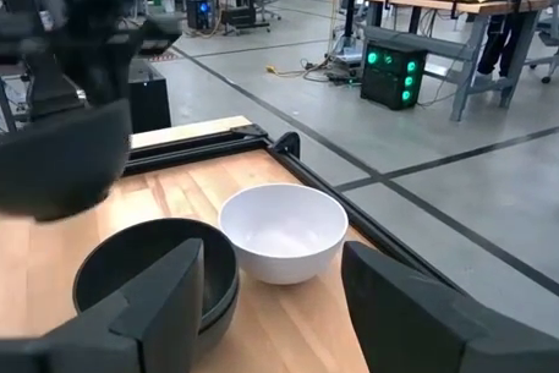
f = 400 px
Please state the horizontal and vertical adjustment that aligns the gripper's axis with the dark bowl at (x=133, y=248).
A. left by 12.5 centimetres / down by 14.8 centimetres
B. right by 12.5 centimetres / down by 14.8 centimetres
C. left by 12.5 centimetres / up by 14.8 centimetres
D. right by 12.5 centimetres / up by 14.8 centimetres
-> A
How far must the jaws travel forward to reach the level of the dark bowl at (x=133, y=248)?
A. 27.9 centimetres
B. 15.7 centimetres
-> A
